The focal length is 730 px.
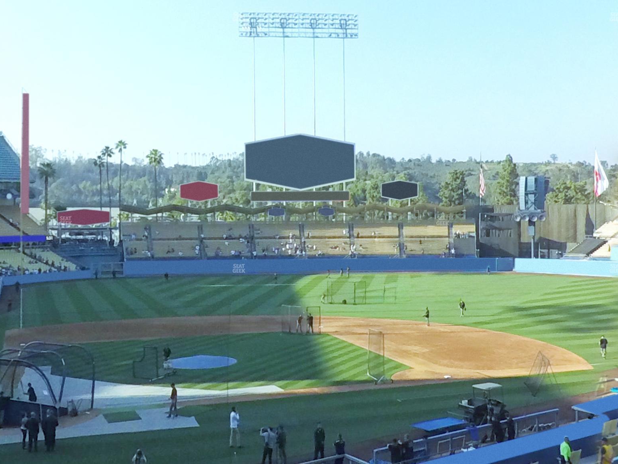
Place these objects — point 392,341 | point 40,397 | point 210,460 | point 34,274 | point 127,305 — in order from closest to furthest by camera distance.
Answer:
point 210,460, point 40,397, point 392,341, point 127,305, point 34,274

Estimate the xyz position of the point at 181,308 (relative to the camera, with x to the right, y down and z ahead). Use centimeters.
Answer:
(-856, 512, 4962)

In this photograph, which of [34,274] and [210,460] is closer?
[210,460]

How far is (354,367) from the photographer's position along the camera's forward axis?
100 ft

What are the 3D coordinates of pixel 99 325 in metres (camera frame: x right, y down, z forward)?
(-12.10, 5.43, 42.93)

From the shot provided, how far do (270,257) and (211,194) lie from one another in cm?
953

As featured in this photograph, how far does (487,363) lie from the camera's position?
31154mm

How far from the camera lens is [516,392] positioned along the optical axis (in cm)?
2572

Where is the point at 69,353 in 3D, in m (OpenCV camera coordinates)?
(-9.82, 4.99, 30.56)

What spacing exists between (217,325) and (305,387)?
15805 millimetres

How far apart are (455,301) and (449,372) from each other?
21.5 m

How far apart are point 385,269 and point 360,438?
55.0m

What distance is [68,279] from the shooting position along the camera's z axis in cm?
6928

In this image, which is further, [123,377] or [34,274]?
[34,274]

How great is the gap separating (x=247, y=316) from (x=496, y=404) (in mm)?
26270

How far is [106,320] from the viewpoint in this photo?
4462cm

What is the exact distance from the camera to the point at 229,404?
2464 cm

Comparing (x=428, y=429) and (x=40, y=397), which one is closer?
(x=428, y=429)

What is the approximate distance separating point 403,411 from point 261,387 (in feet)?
20.1

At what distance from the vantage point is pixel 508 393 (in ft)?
83.9

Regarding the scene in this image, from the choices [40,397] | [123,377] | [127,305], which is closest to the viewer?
[40,397]

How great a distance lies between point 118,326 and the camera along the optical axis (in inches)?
1681

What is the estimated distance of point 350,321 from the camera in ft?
141
